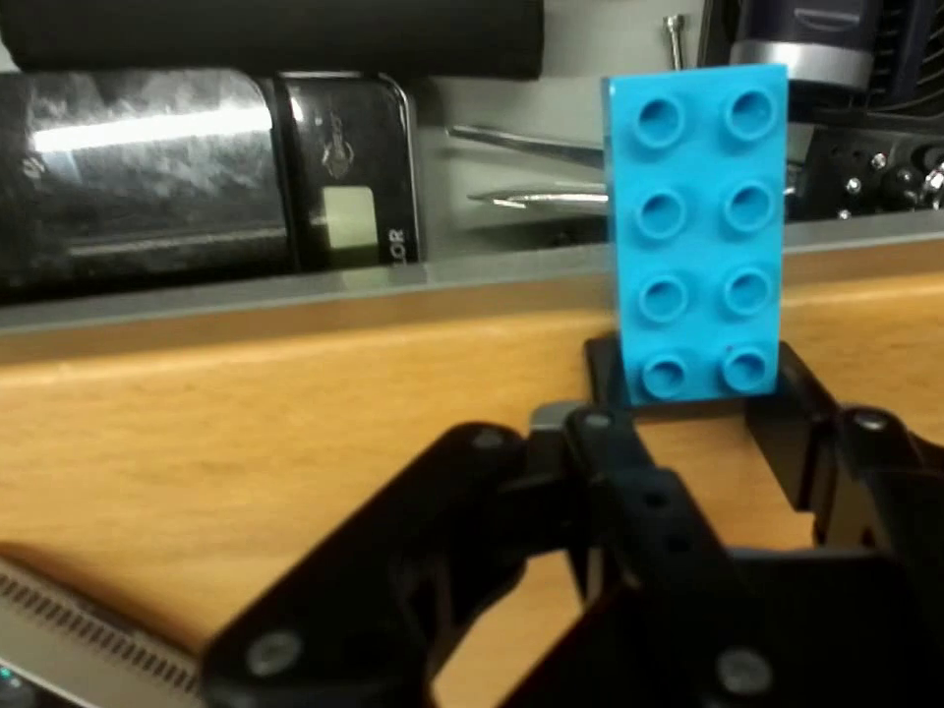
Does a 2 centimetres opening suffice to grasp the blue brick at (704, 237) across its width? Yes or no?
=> No.
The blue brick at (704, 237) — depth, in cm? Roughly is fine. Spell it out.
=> Fourteen centimetres.
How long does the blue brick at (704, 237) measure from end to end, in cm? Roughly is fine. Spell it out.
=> Seven centimetres.
